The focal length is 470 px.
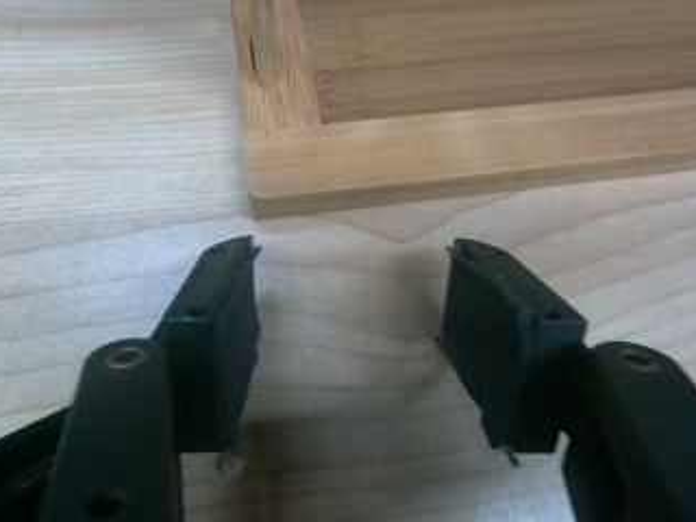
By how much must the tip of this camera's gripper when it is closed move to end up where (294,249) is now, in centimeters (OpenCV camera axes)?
(-1.4, -0.5, 0.5)

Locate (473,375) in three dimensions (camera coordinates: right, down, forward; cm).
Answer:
(2.2, 2.0, 8.6)

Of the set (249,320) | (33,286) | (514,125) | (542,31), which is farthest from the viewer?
(542,31)

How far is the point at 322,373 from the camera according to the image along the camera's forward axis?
105mm

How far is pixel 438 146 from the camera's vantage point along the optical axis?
0.12m

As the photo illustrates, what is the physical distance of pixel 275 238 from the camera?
0.12 metres

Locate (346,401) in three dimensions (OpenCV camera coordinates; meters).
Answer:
(0.000, 0.031, 0.103)

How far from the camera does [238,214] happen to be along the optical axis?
0.12 m

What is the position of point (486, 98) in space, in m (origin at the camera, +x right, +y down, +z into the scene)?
(0.039, -0.046, 0.138)

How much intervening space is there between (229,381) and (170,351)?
0.01 m

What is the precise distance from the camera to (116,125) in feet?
0.42

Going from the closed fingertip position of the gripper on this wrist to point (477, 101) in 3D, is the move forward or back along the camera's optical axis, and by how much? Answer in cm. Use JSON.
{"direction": "forward", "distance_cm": 2.5}

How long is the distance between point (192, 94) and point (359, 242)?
6.8 cm

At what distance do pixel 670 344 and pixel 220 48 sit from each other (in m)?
0.14

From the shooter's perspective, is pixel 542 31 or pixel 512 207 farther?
pixel 542 31

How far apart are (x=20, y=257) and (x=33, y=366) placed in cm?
2.9

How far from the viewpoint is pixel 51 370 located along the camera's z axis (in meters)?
0.10

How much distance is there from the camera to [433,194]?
124 millimetres

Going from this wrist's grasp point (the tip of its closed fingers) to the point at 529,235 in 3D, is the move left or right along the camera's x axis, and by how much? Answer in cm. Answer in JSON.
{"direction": "right", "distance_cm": 4.5}

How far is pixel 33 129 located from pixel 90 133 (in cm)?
1.6

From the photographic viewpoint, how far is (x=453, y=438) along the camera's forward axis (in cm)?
10.2

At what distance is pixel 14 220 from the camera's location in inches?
4.47

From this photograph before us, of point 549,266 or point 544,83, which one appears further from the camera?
point 544,83

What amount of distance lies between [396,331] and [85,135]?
100mm

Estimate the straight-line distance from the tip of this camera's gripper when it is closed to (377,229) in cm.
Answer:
1.5

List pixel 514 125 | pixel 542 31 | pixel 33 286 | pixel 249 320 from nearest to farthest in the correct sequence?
pixel 249 320 → pixel 33 286 → pixel 514 125 → pixel 542 31
